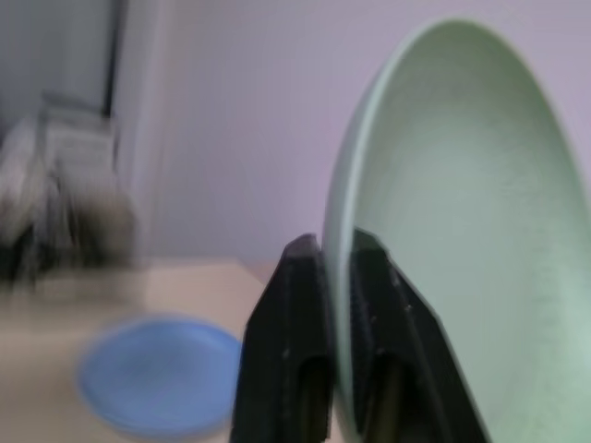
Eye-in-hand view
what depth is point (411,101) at approx. 11.9 cm
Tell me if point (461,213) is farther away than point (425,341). yes
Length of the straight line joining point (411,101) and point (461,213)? approx. 5.6 cm
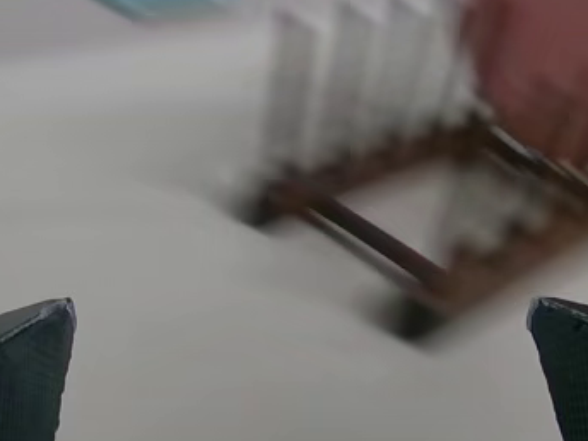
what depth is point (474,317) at approx. 28.5 cm
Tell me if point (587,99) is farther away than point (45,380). yes
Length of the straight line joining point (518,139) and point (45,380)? approx. 37.3 cm
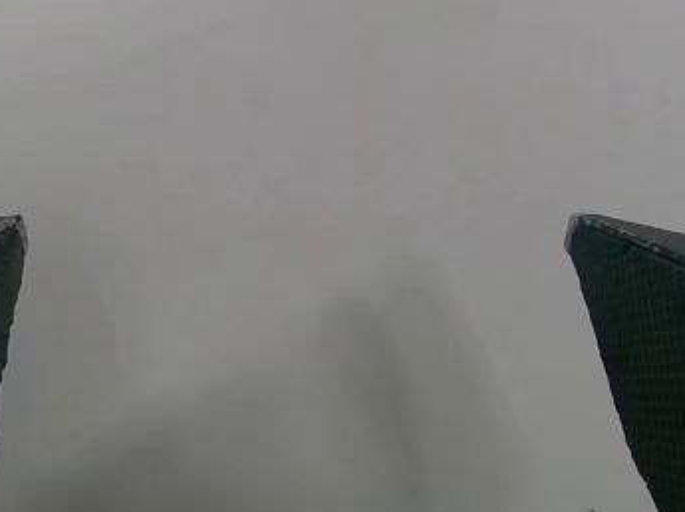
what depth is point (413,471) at approx. 11.8 cm
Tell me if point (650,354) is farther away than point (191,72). no
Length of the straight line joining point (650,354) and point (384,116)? approx. 7.8 cm
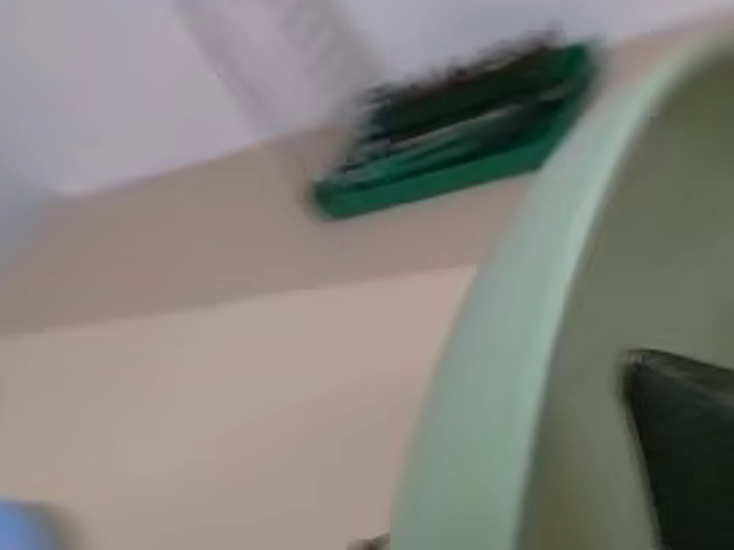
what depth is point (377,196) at approx. 59.7 cm
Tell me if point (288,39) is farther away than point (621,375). yes
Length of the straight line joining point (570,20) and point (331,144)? approx. 16.6 cm
